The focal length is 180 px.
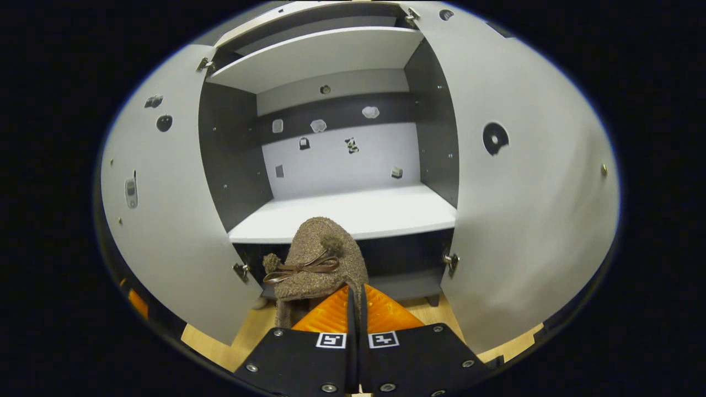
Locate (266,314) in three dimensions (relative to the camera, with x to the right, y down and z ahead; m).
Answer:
(-0.299, 0.434, 0.430)

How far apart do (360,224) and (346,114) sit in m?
0.376

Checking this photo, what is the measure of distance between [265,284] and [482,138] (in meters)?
0.596

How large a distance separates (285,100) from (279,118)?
0.075 metres

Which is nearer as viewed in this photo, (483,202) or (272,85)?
(483,202)

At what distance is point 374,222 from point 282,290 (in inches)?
8.86

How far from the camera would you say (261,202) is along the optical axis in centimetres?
49.5

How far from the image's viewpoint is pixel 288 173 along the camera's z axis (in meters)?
0.543

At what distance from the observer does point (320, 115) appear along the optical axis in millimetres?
467

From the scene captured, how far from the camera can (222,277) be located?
0.848ft

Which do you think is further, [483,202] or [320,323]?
[483,202]

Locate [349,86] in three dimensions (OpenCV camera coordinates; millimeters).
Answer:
(-12, -400, 425)

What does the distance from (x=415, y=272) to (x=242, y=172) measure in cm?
55.3

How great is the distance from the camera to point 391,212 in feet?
1.155

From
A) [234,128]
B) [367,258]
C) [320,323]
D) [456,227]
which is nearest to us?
[320,323]

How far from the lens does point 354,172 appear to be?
21.17 inches

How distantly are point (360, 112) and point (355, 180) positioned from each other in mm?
240

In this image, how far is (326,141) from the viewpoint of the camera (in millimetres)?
501

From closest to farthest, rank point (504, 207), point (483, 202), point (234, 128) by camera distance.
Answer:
point (504, 207) < point (483, 202) < point (234, 128)

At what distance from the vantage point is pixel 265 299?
457mm

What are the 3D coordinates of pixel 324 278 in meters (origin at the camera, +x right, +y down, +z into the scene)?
(-0.024, 0.068, 0.128)

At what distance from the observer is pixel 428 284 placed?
1.169ft
